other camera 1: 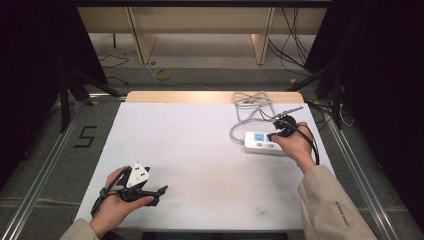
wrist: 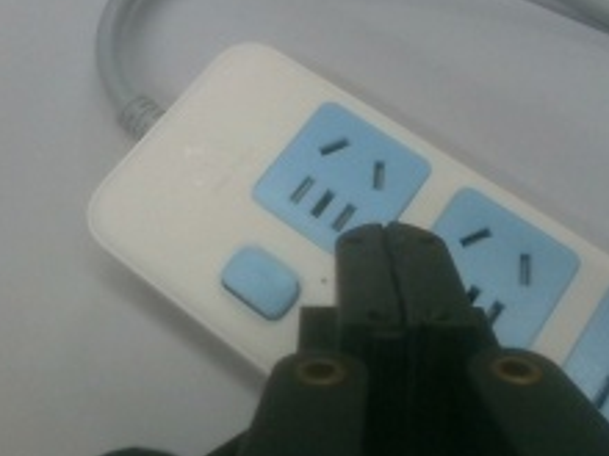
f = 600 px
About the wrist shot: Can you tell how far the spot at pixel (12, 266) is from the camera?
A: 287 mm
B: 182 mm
B

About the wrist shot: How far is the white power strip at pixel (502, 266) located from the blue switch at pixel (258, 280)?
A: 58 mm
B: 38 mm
A

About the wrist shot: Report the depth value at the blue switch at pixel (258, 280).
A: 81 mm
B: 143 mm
B

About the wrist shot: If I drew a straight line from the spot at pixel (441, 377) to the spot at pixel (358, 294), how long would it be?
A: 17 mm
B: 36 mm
A

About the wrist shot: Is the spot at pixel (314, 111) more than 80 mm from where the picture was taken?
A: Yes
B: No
A

